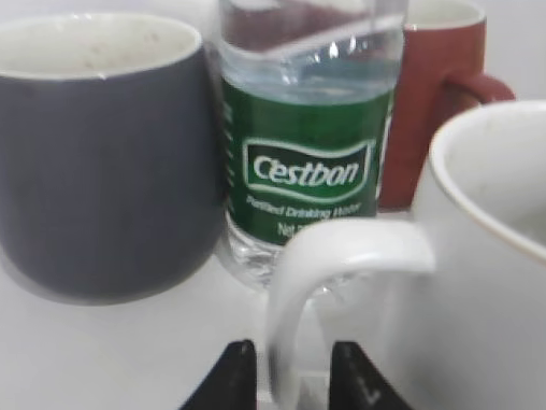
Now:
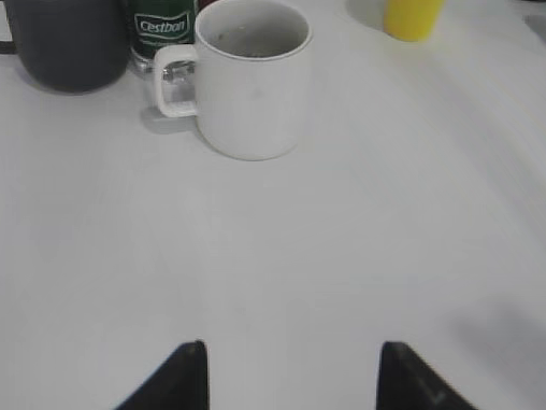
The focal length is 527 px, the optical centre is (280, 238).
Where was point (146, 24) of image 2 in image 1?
[269, 163]
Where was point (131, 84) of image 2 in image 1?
[218, 287]
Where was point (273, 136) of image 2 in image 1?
out of view
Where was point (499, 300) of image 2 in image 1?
out of view
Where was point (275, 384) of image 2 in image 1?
out of view
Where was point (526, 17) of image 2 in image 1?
out of view
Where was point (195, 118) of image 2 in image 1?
hidden
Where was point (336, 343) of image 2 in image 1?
out of view
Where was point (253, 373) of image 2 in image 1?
out of view
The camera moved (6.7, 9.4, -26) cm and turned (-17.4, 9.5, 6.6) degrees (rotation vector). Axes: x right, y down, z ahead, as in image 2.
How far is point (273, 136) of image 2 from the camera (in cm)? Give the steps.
Match in image 1: out of view, so can't triangulate
Depth ≈ 39.1 cm
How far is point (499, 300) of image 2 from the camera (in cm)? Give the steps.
Match in image 1: out of view, so can't triangulate
Depth ≈ 33.8 cm
